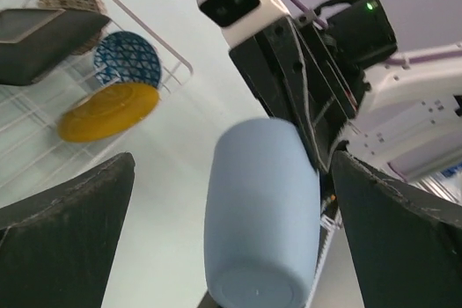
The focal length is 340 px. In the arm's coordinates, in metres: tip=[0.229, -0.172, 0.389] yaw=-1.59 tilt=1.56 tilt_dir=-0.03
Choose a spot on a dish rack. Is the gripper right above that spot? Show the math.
Dish rack: pixel (22, 158)
Where the gripper would land: (74, 304)
Offset right in the image ≈ -0.113 m
Offset up in the image ≈ 0.167 m
Image right, in the arm's axes = (cos(yaw), sin(yaw)) = (cos(-1.59), sin(-1.59)) = (-0.019, -1.000)
Image up, in the arm's axes = (-sin(yaw), cos(yaw)) = (1.000, -0.019)
Move = offset right × image right + offset up × image up = -0.113 × (-0.019, -1.000) + 0.167 × (1.000, -0.019) = (0.169, 0.110) m
New position = tip + move = (0.229, -0.172) + (0.169, 0.110) = (0.398, -0.062) m
Distance to move = √(0.169² + 0.110²) = 0.202 m
Lined up (within 0.02 m)? 0.202 ≥ 0.02, so no
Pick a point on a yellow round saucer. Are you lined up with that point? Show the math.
Yellow round saucer: pixel (120, 106)
Where the gripper would land: (74, 304)
Offset right in the image ≈ -0.019 m (as if seen from straight overhead; perspective puts the point's pixel right of the landing spot)
Offset up in the image ≈ 0.224 m
Image right, in the arm's axes = (cos(yaw), sin(yaw)) = (cos(-1.59), sin(-1.59)) = (-0.019, -1.000)
Image up, in the arm's axes = (-sin(yaw), cos(yaw)) = (1.000, -0.019)
Move = offset right × image right + offset up × image up = -0.019 × (-0.019, -1.000) + 0.224 × (1.000, -0.019) = (0.224, 0.015) m
New position = tip + move = (0.229, -0.172) + (0.224, 0.015) = (0.453, -0.157) m
Distance to move = √(0.224² + 0.015²) = 0.225 m
Lined up (within 0.02 m)? 0.225 ≥ 0.02, so no
